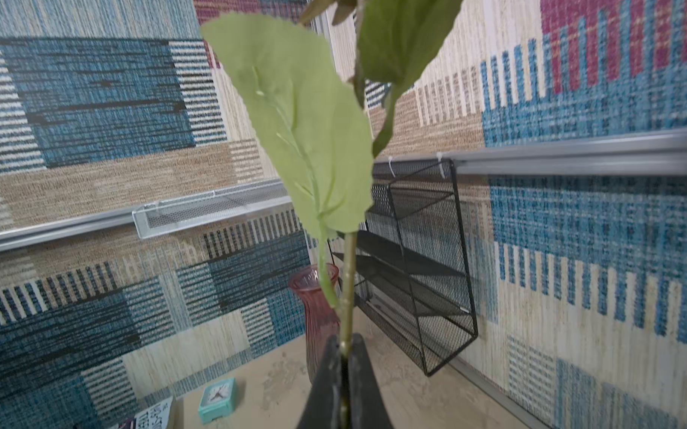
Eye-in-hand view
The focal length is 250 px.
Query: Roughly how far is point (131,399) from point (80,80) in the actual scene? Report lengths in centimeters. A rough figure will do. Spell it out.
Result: Sixty-five centimetres
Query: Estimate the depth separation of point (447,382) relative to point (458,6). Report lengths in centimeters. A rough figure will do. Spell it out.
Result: Forty centimetres
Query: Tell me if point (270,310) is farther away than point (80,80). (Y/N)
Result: Y
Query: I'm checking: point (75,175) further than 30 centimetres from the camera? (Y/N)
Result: Y
